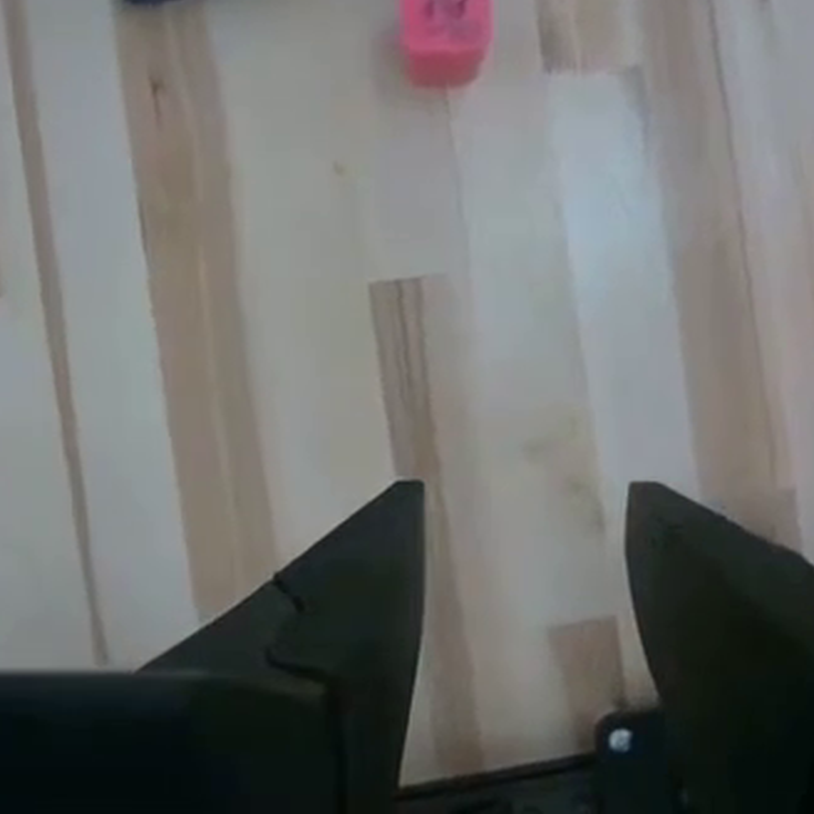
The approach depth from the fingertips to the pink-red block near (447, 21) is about 24 cm.
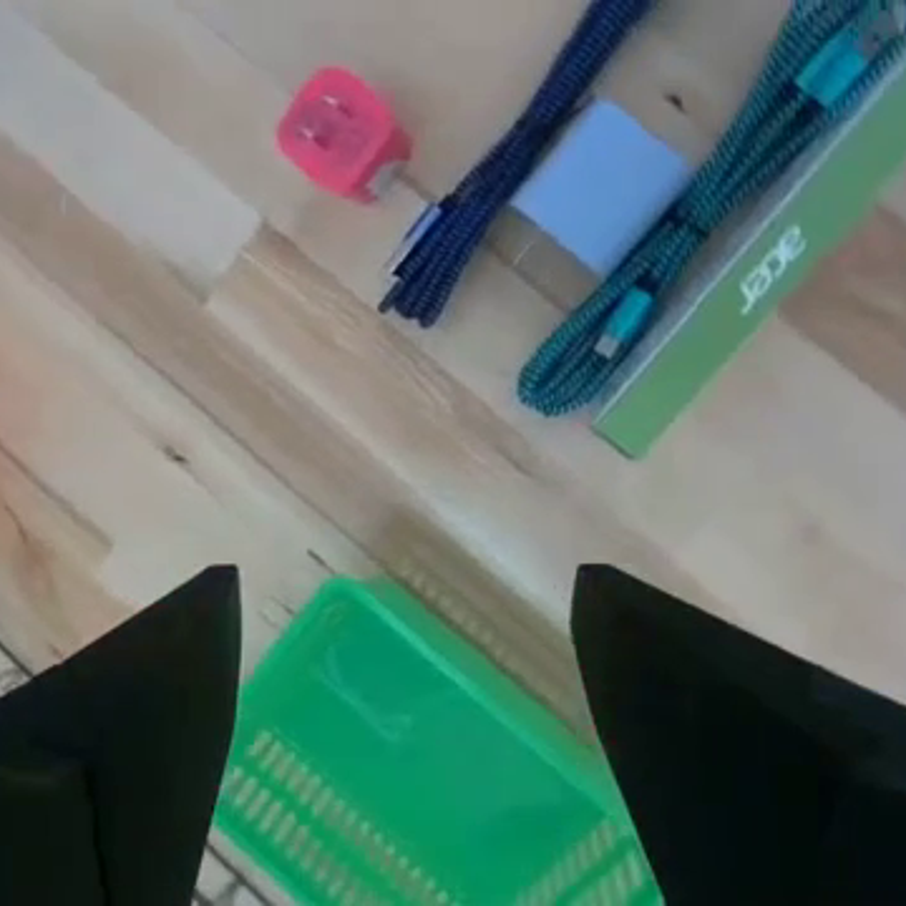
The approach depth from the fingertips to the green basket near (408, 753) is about 18 cm.
